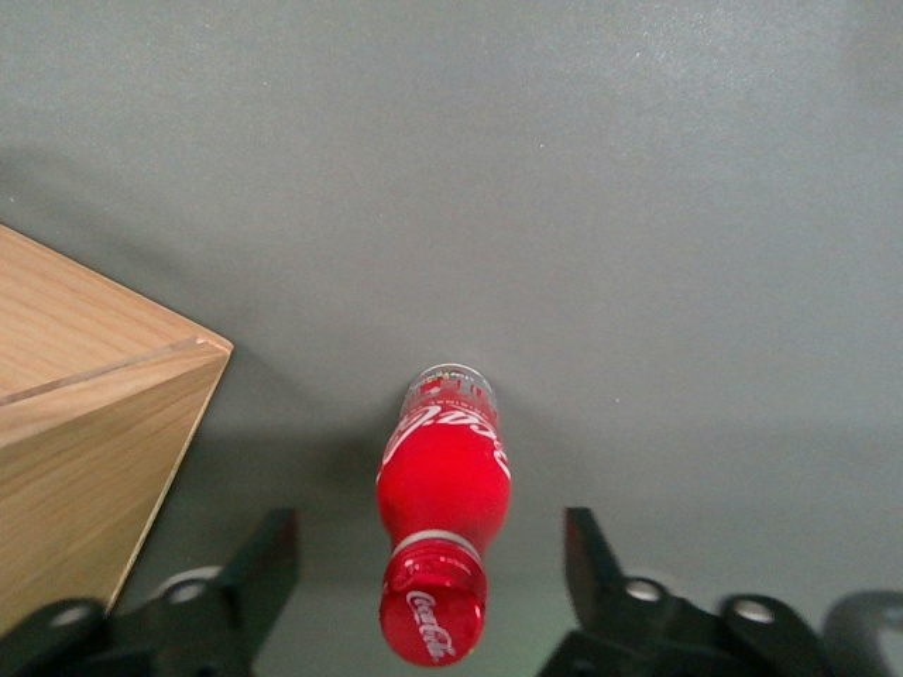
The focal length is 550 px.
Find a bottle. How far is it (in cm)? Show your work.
Location: (443, 480)
Edge pixels: (381, 515), (504, 515)
Size in pixels = 504 - 381 = 123 px
Physical size ≈ 4.3 cm
Depth = focal length × physical size / size in pixels = 550 × 4.3 / 123 = 19.2 cm
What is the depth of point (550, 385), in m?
0.314
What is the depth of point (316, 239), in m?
0.298
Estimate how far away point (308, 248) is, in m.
0.299
